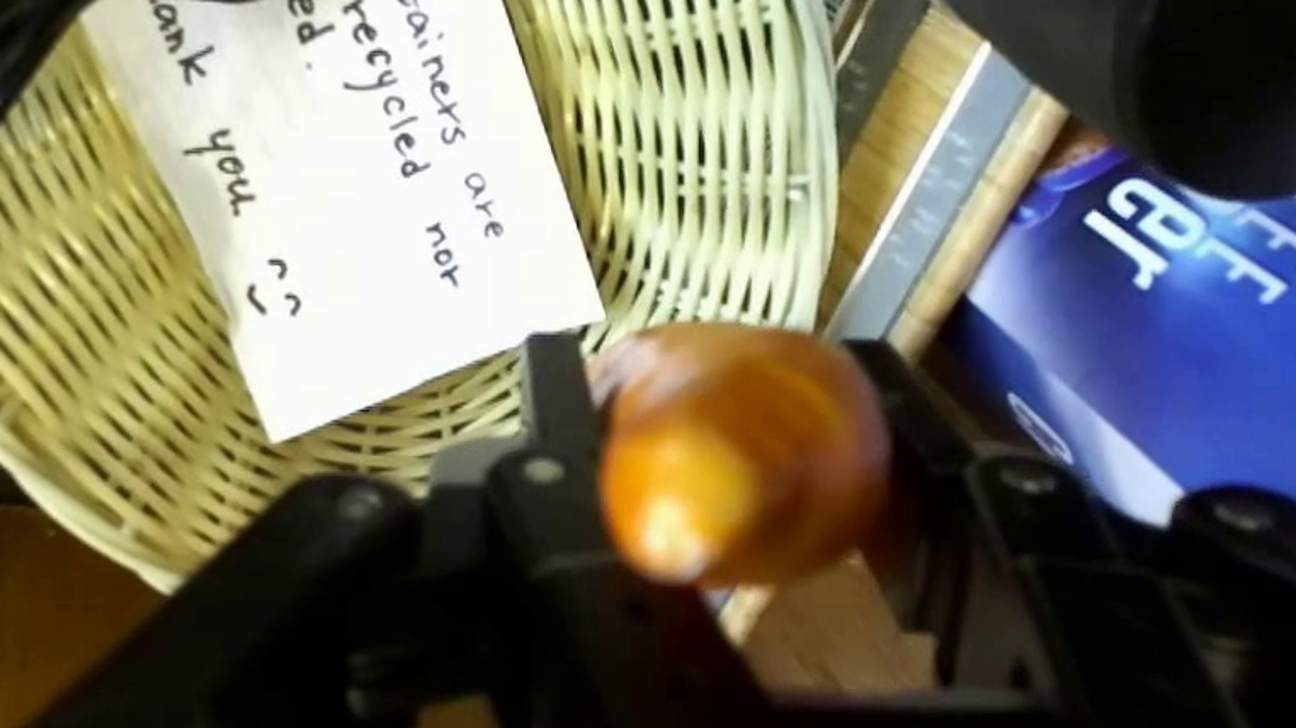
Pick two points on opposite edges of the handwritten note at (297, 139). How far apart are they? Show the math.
Actual span ~ 8.0 cm
Edges: (167, 190), (519, 54)
Apparent span = sqrt((519 - 167)**2 + (190 - 54)**2) = 377 px
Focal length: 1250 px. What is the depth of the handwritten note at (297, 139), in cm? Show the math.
Depth = focal length * actual span / apparent span = 1250 * 8.0 / 377 = 26.5 cm
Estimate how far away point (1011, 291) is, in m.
0.23
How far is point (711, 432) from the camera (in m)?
0.12
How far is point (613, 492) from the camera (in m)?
0.12
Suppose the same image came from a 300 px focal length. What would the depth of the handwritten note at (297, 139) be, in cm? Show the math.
Depth = focal length * actual span / apparent span = 300 * 8.0 / 377 = 6.4 cm
